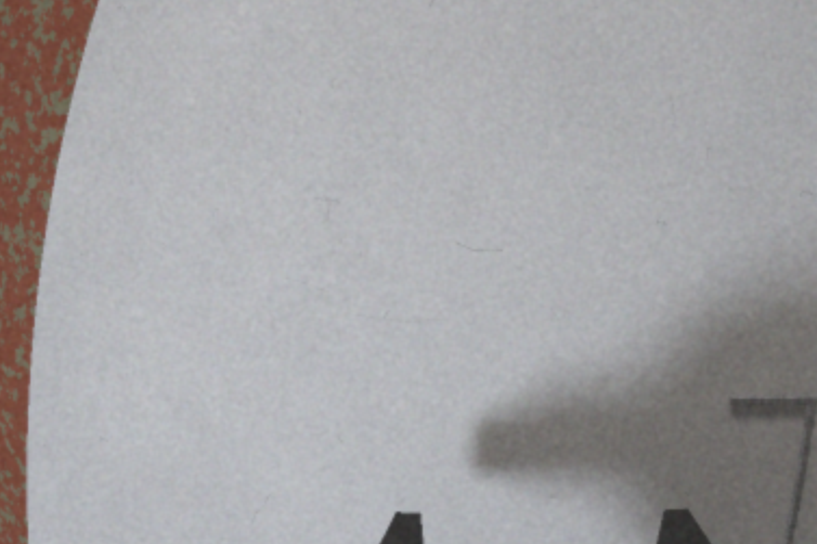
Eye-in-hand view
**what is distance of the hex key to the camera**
164 millimeters

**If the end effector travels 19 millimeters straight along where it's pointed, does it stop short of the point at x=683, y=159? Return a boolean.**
true

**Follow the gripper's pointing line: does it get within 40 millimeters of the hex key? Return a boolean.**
false

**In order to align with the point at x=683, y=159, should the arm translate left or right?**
right

